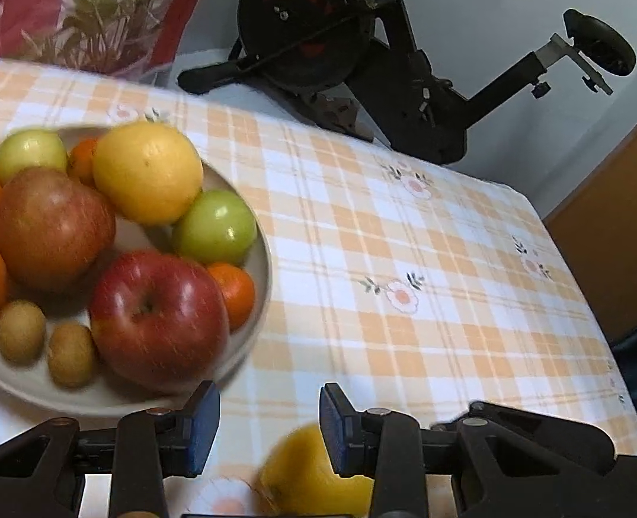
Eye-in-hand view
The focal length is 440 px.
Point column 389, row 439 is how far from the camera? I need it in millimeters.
The depth is 89 mm.
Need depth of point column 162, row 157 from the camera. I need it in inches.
Roughly 8.3 in.
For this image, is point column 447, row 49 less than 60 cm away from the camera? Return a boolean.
false
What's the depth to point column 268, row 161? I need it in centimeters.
About 37.0 cm from the camera.
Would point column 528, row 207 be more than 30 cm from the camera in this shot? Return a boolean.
true
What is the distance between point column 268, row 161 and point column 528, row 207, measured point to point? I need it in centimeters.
Roughly 43.6 cm in a straight line.
